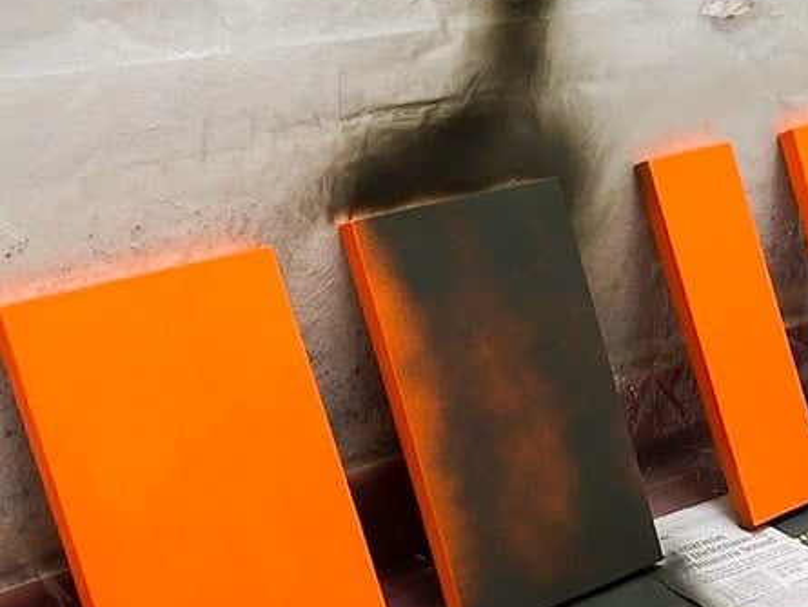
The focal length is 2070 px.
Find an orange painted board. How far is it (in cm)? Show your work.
Location: (732, 333)
Endpoints: (685, 151), (787, 511)
Size in the image = √((787 − 685)² + (511 − 151)²) = 374 px
Physical size ≈ 22.6 cm
Distance = focal length × physical size ÷ size in the image = 2070 × 22.6 ÷ 374 = 125.1 cm
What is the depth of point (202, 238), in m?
1.063
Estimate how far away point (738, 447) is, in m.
1.242
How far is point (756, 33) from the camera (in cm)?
126.0
